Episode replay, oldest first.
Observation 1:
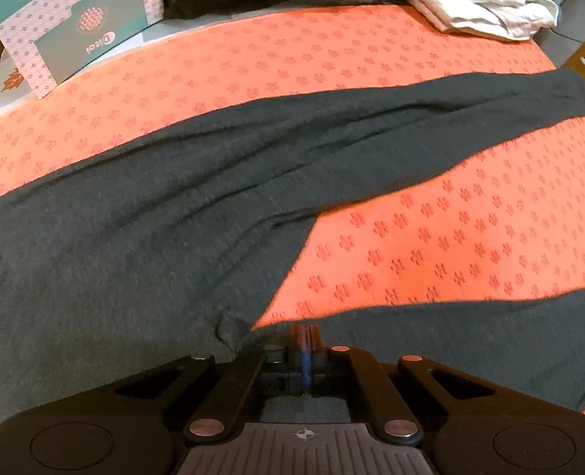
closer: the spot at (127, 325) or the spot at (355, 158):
The spot at (127, 325)
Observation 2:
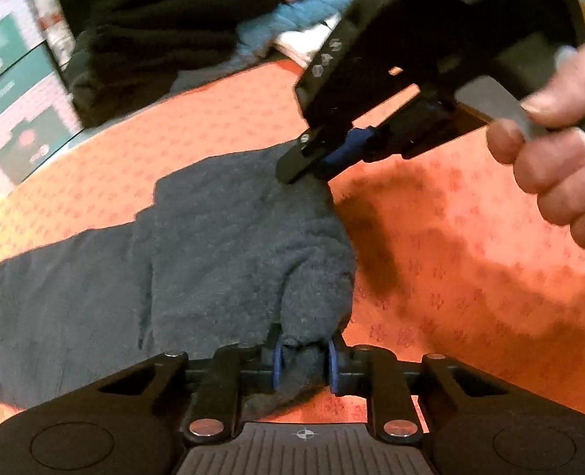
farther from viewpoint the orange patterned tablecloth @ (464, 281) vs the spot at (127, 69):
The spot at (127, 69)
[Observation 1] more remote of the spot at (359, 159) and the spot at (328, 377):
The spot at (359, 159)
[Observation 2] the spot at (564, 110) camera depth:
84mm
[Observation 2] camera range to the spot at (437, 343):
204mm
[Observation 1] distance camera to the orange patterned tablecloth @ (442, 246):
237mm
